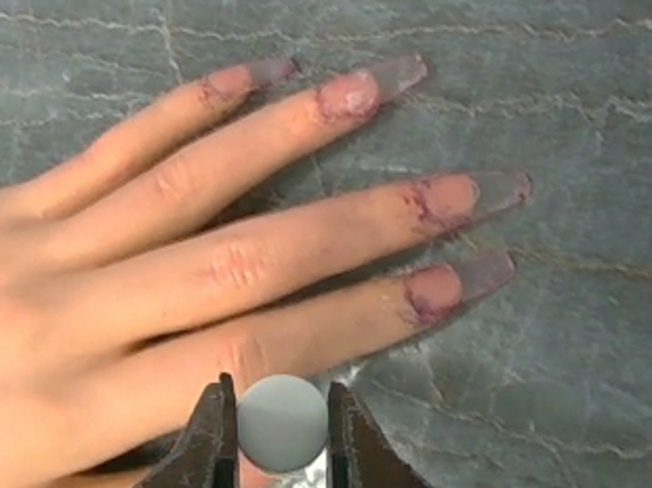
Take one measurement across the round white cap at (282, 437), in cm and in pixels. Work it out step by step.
True size ≈ 1.6 cm
Endpoints: (282, 375), (282, 474)
Size in pixels = 474 - 375 = 99 px
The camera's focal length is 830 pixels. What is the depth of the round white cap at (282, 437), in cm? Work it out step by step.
Depth = focal length × true size / size in pixels = 830 × 1.6 / 99 = 13.4 cm
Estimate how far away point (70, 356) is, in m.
0.171
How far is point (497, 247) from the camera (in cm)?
17.2
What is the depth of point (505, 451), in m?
0.171
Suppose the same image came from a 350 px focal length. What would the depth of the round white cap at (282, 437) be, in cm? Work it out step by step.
Depth = focal length × true size / size in pixels = 350 × 1.6 / 99 = 5.7 cm
